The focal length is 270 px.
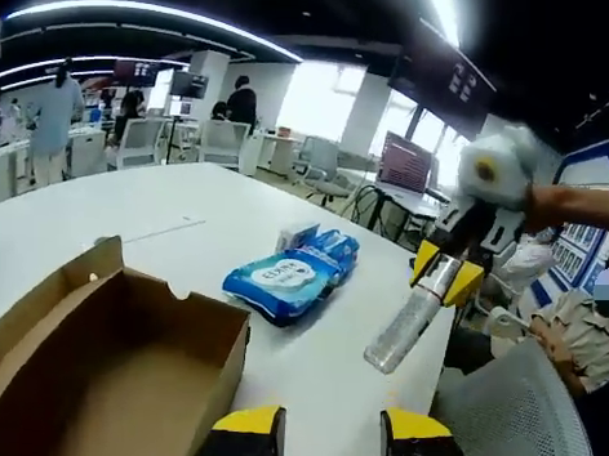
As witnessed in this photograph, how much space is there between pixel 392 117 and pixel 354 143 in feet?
2.643

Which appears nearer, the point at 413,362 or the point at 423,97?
the point at 413,362

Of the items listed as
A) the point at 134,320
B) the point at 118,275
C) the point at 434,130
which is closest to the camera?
the point at 118,275

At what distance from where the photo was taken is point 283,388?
255 millimetres

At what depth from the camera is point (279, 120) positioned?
498.8 cm

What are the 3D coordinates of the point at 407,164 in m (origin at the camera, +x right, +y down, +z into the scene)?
(0.440, -0.297, 1.124)

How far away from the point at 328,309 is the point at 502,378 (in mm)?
277

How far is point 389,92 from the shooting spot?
4083 millimetres

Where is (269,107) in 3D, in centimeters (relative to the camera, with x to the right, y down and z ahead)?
(-73.0, -239.9, 497.4)

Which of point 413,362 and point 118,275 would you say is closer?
point 118,275

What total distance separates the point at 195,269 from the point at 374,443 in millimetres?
365

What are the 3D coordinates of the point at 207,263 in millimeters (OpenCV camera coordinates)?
(-170, 56, 449)

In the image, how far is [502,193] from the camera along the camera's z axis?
21.2cm

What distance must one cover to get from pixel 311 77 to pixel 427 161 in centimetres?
429.4

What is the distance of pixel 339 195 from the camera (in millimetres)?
2946

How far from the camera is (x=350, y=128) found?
448.0cm

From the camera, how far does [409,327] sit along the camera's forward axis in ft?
0.658

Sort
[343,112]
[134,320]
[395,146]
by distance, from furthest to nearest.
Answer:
[343,112] → [395,146] → [134,320]

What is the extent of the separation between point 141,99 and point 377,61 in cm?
365.5

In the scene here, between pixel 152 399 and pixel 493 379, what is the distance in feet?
1.272

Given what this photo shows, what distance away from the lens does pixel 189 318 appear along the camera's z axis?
0.241 m

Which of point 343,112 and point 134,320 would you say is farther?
point 343,112

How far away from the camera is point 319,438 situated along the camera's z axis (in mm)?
204
